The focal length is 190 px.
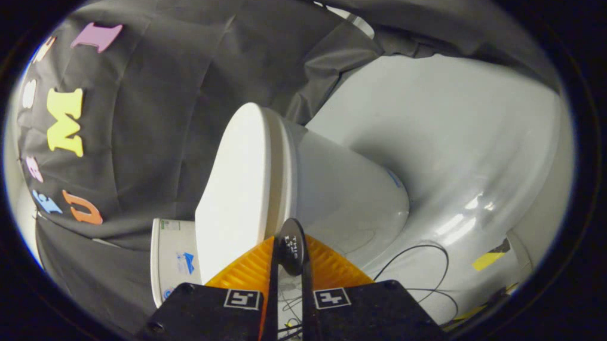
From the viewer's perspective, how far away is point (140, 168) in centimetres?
76.3

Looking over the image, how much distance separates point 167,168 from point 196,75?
584 millimetres

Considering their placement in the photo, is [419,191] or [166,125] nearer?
[419,191]

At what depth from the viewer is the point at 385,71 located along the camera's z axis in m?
0.556

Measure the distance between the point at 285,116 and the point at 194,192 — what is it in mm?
768

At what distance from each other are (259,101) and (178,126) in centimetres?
43.3

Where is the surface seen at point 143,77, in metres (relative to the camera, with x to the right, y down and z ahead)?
(-0.689, -0.458, 0.508)

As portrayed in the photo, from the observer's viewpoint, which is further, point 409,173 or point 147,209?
point 147,209

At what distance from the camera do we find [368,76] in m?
0.626

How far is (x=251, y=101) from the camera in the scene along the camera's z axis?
878 mm

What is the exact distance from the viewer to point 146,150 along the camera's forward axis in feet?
2.400

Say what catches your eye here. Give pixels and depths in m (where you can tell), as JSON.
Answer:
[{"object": "round bowl", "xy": [346, 200]}, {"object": "black cloth wall", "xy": [190, 81], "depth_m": 0.658}]

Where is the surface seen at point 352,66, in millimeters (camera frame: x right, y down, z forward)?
(218, -508, 694)

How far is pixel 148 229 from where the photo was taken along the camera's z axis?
3.252 feet

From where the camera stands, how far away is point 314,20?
0.564m

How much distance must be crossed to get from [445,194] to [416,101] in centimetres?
30.8

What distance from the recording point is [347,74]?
2.447 ft

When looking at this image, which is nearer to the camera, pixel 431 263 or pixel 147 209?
pixel 431 263
